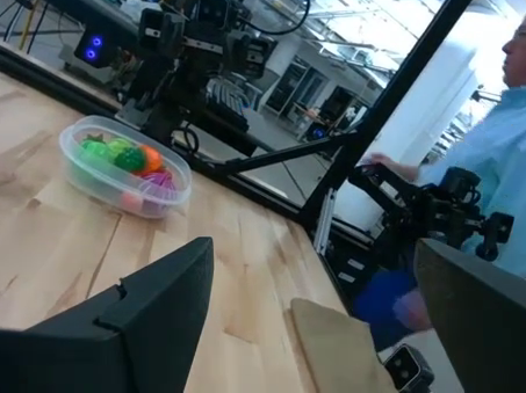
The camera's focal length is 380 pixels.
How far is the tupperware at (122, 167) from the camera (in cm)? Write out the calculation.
Actual size: about 17.1 cm
Opposite edges: (59, 136), (186, 199)
Apparent size = sqrt((186 - 59)^2 + (199 - 136)^2) = 142 px
Distance from the camera = focal length * actual size / apparent size = 380 * 17.1 / 142 = 45.8 cm
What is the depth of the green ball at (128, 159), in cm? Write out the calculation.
Actual size: about 3.7 cm
Opposite edges: (115, 159), (145, 159)
Apparent size = 145 - 115 = 30 px
Distance from the camera = focal length * actual size / apparent size = 380 * 3.7 / 30 = 46.9 cm
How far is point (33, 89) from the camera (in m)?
0.640
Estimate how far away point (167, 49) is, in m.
0.523
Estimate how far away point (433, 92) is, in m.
4.022
